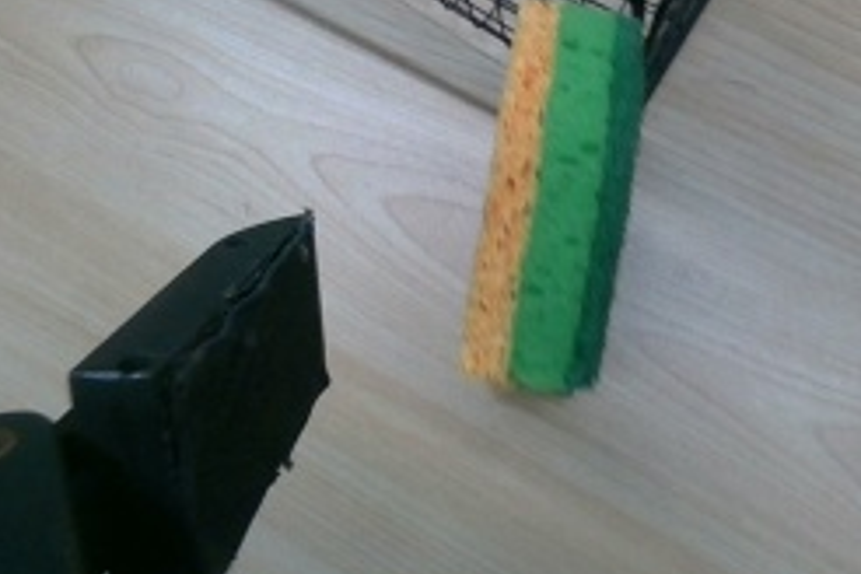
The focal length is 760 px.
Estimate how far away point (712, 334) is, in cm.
23.0
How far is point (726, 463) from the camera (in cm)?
21.9
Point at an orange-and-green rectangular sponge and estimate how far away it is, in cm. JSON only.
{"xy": [551, 197], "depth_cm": 13.8}
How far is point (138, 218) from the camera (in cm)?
24.5
